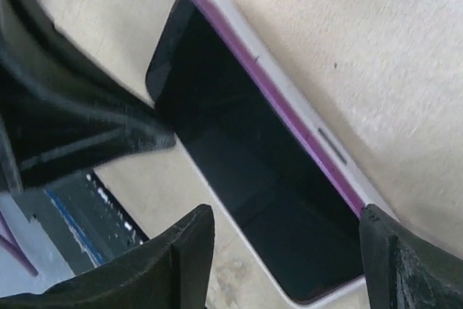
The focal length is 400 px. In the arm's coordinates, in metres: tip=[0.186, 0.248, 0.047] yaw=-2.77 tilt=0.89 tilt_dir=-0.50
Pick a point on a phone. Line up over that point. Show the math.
Phone: at (293, 189)
Spot straight below the gripper: (324, 195)
Error right in the picture ≈ -0.017 m
Error up in the picture ≈ -0.001 m
Picture right, in the arm's axes = (cos(yaw), sin(yaw)) = (cos(-2.77), sin(-2.77)) = (-0.932, -0.363)
Picture up, in the arm's axes = (-sin(yaw), cos(yaw)) = (0.363, -0.932)
Move = error right × picture right + error up × picture up = -0.017 × (-0.932, -0.363) + (-0.001) × (0.363, -0.932) = (0.015, 0.007) m
Goal = tip + move = (0.186, 0.248) + (0.015, 0.007) = (0.201, 0.255) m
Length of the move = √(0.015² + 0.007²) = 0.017 m
Already lined up (within 0.02 m)? 0.017 < 0.02, so yes
